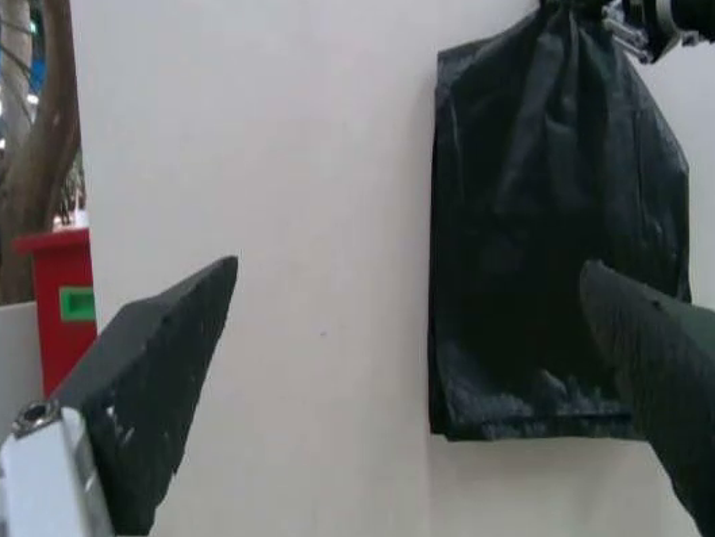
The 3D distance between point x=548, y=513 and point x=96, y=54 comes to 709 mm.
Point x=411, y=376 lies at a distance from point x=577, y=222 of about 239 mm.
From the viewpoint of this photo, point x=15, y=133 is 861 mm away.
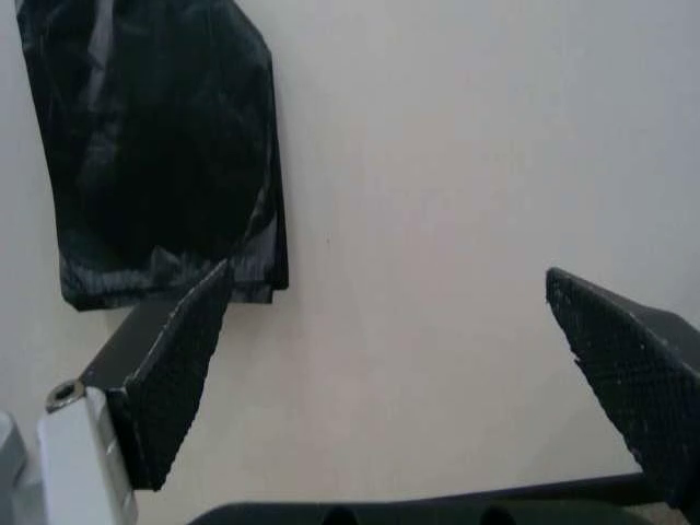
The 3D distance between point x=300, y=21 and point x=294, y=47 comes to 26 mm.
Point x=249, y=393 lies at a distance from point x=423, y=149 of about 411 mm.
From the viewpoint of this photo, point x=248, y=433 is 622 mm away.
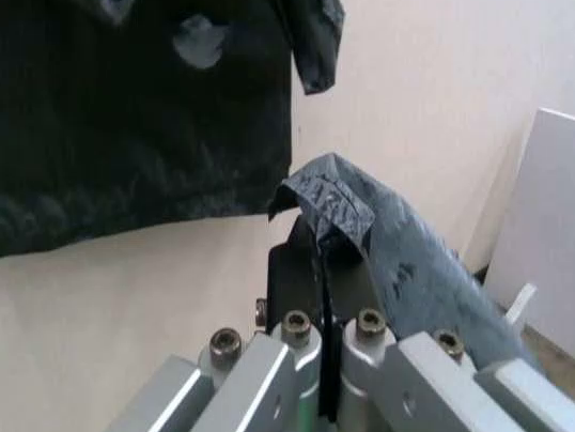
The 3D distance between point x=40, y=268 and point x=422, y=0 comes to 561 mm.
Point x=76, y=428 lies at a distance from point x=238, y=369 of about 453 mm.
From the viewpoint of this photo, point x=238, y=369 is 72 mm away.
